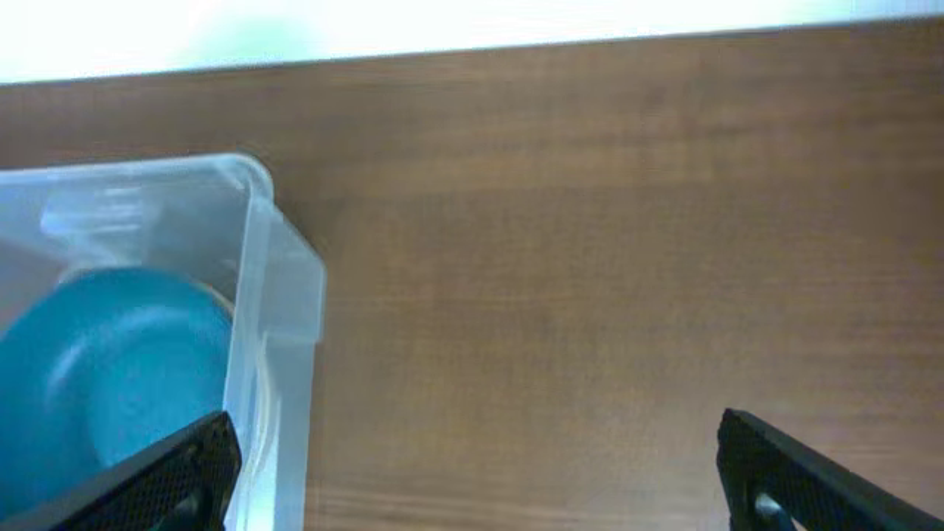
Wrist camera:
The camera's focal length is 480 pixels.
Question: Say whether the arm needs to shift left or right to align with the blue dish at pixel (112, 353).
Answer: left

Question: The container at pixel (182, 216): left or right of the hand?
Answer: left

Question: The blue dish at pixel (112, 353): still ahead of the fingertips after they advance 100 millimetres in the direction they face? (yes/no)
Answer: yes

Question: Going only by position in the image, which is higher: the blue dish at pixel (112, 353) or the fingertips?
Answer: the blue dish at pixel (112, 353)

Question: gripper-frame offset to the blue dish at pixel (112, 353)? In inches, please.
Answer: left: 10.7 inches, down: 5.5 inches, forward: 8.9 inches

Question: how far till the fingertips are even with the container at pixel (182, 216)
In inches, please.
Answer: approximately 9.2 inches

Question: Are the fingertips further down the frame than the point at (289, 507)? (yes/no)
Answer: no

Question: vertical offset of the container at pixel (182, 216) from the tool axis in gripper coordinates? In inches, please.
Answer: down: 1.3 inches

